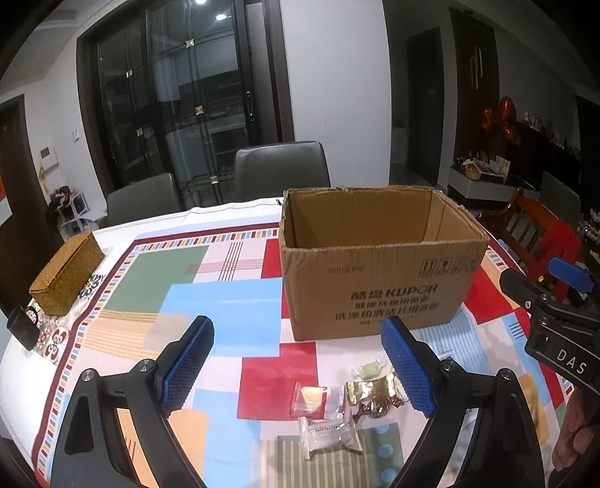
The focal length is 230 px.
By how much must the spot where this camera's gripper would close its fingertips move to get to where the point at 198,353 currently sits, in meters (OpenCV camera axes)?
(-0.044, 0.009, -0.041)

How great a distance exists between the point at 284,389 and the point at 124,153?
193.6 centimetres

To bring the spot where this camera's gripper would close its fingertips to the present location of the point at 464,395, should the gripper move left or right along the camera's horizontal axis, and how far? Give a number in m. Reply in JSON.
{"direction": "right", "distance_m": 0.056}

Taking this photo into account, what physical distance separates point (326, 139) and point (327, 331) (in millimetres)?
1210

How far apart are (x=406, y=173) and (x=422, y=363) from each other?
3325 millimetres

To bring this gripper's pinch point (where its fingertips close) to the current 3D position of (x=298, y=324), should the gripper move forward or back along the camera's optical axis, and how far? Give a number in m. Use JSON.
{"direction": "forward", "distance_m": 0.129}

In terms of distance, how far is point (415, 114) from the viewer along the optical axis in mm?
2512

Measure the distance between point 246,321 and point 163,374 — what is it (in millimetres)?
265

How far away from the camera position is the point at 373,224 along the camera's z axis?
1.096 ft

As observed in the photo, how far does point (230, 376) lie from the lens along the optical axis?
0.252 m

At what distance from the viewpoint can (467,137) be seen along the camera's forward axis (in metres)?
1.696

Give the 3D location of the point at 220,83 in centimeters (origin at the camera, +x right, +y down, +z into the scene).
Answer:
(-46.2, -103.2, 105.4)

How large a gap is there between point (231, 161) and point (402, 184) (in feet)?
6.714

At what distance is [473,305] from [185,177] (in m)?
1.710

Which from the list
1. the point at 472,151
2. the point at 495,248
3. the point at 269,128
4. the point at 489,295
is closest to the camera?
the point at 489,295

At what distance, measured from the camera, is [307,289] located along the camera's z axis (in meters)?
0.221

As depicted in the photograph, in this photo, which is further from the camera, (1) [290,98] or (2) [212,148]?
(2) [212,148]

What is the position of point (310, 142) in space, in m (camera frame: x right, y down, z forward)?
(0.052, -0.448, 0.838)

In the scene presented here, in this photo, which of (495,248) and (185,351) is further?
(495,248)

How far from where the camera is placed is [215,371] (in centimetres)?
25.9

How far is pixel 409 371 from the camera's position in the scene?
0.076 metres

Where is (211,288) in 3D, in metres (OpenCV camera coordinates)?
(-0.150, 0.059, 0.381)

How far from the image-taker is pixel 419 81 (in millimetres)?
2112

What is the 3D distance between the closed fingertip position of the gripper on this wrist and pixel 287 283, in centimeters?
9.2

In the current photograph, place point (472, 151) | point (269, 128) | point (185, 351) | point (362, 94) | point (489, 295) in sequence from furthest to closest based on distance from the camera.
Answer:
point (472, 151), point (269, 128), point (362, 94), point (489, 295), point (185, 351)

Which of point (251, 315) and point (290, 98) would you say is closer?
point (251, 315)

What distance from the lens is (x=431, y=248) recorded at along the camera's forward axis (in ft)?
0.620
